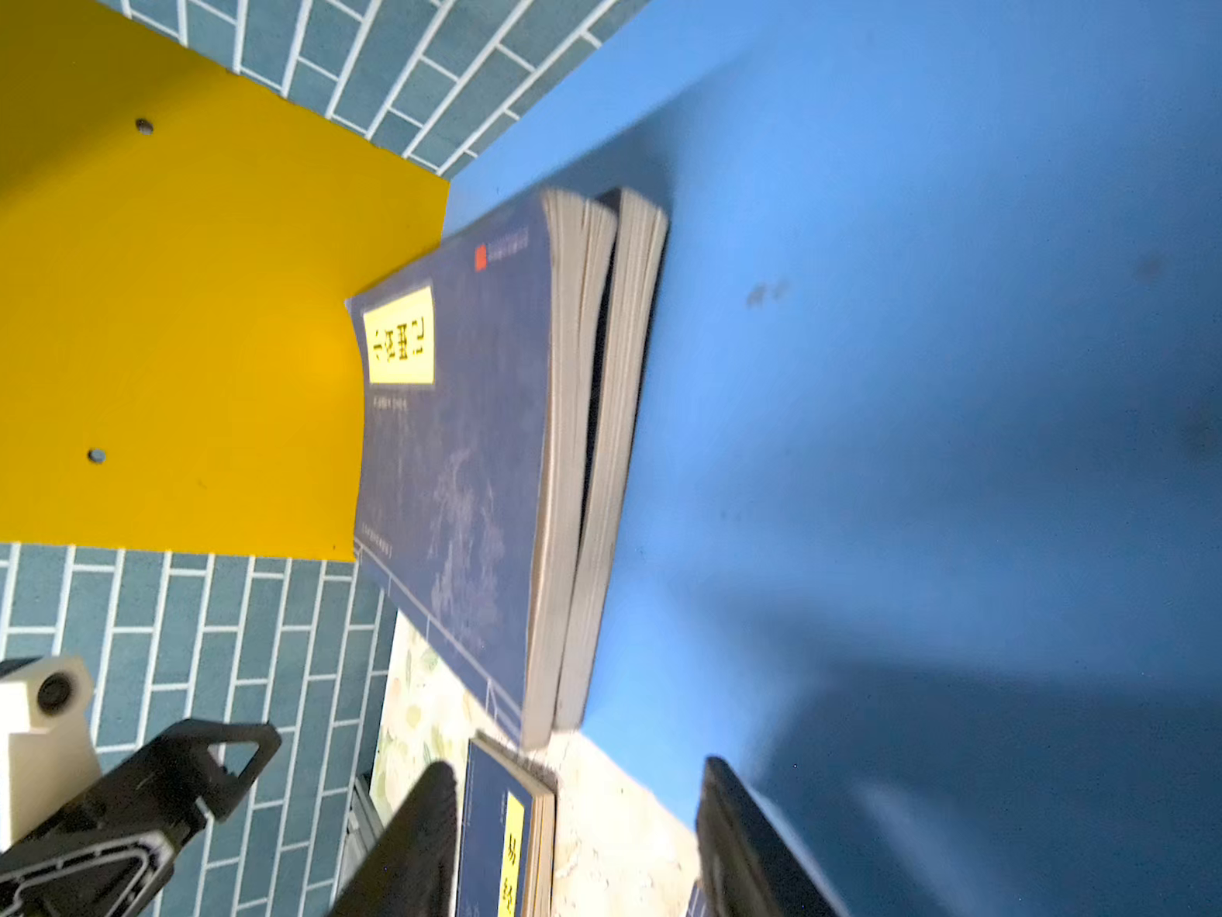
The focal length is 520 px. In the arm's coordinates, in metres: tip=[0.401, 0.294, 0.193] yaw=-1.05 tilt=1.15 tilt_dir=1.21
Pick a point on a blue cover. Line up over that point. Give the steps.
Blue cover: pixel (453, 437)
Where the gripper would land: (560, 787)
Offset right in the picture: about -0.070 m
Offset up in the picture: about 0.090 m
Picture right, in the arm's axes = (cos(yaw), sin(yaw)) = (cos(-1.05), sin(-1.05)) = (0.498, -0.867)
Picture up, in the arm's axes = (-sin(yaw), cos(yaw)) = (0.867, 0.498)
Move = offset right * picture right + offset up * picture up = -0.070 * (0.498, -0.867) + 0.090 * (0.867, 0.498) = (0.043, 0.106) m
Target = tip + move = (0.401, 0.294) + (0.043, 0.106) = (0.444, 0.400) m
Distance to move = sqrt(0.043^2 + 0.106^2) = 0.114 m
Lined up to begin with (within 0.02 m)? 0.114 >= 0.02, so no
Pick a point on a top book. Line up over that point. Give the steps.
Top book: pixel (500, 331)
Where the gripper would land: (560, 787)
Offset right in the picture: about -0.027 m
Offset up in the picture: about 0.103 m
Picture right, in the arm's axes = (cos(yaw), sin(yaw)) = (cos(-1.05), sin(-1.05)) = (0.498, -0.867)
Picture up, in the arm's axes = (-sin(yaw), cos(yaw)) = (0.867, 0.498)
Move = offset right * picture right + offset up * picture up = -0.027 * (0.498, -0.867) + 0.103 * (0.867, 0.498) = (0.076, 0.075) m
Target = tip + move = (0.401, 0.294) + (0.076, 0.075) = (0.477, 0.369) m
Distance to move = sqrt(0.076^2 + 0.075^2) = 0.107 m
Lined up to begin with (within 0.02 m)? 0.107 >= 0.02, so no
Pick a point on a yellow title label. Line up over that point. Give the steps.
Yellow title label: pixel (396, 324)
Where the gripper would land: (560, 787)
Offset right in the picture: about -0.112 m
Offset up in the picture: about 0.149 m
Picture right, in the arm's axes = (cos(yaw), sin(yaw)) = (cos(-1.05), sin(-1.05)) = (0.498, -0.867)
Picture up, in the arm's axes = (-sin(yaw), cos(yaw)) = (0.867, 0.498)
Move = offset right * picture right + offset up * picture up = -0.112 * (0.498, -0.867) + 0.149 * (0.867, 0.498) = (0.073, 0.171) m
Target = tip + move = (0.401, 0.294) + (0.073, 0.171) = (0.474, 0.465) m
Distance to move = sqrt(0.073^2 + 0.171^2) = 0.186 m
Lined up to begin with (within 0.02 m)? 0.186 >= 0.02, so no
